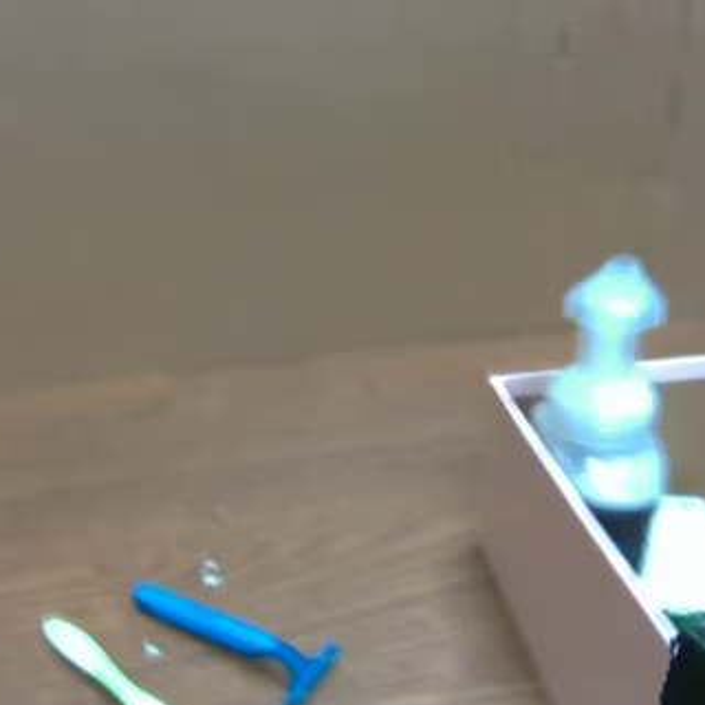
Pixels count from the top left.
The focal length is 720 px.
If this photo were printed as a transparency, would the bottle located at (598, 410) appear on the right or left when viewed face-up?
Answer:
Right.
To slide the bottle located at (598, 410) away from the centre of the photo, which side of it should you push on, left or right?
Answer:
Left.
